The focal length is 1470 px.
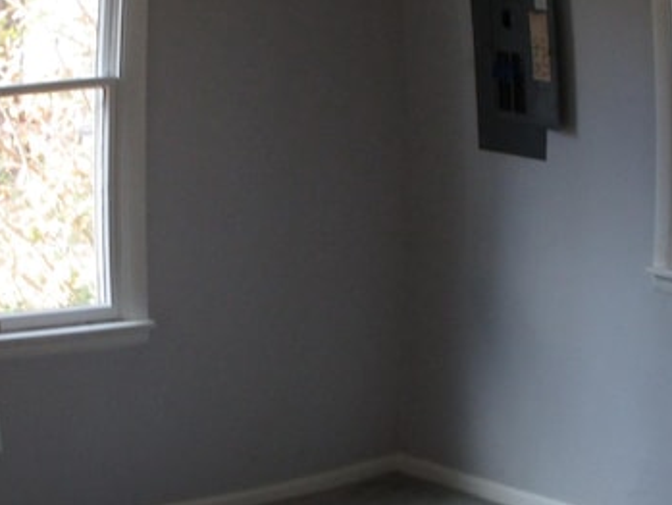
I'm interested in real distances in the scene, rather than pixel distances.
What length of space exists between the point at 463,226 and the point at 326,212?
1.53 feet

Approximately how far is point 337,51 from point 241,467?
1448 mm

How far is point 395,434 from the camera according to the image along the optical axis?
535 centimetres

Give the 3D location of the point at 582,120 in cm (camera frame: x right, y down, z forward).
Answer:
(76, -41, 458)

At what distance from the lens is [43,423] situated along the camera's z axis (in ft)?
15.1

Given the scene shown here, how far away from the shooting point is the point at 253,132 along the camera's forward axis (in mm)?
4847

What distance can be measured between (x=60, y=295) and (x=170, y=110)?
0.69 meters

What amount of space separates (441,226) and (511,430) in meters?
0.73

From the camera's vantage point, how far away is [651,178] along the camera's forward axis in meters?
4.41

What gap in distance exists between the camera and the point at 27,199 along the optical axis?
14.9 feet

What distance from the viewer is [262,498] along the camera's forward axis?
5012mm

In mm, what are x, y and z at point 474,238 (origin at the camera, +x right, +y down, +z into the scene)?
(467, -49, 5005)

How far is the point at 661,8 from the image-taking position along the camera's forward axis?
427cm

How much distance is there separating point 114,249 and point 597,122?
5.12ft

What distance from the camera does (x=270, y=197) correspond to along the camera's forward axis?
491 centimetres

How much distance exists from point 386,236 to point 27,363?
1.37m

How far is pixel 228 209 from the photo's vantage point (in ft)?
15.8

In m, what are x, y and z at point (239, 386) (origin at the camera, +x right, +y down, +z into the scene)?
(-0.32, 0.45, 4.93)
